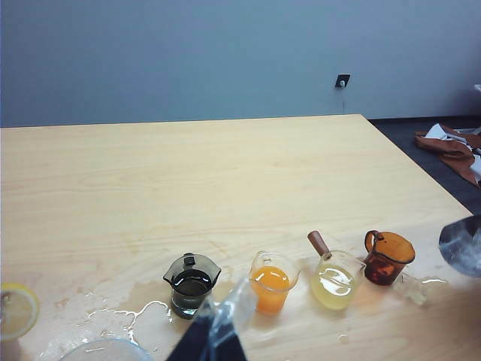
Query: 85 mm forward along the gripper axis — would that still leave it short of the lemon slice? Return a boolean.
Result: True
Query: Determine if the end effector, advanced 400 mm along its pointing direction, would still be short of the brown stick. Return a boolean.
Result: False
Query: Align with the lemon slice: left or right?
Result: Left
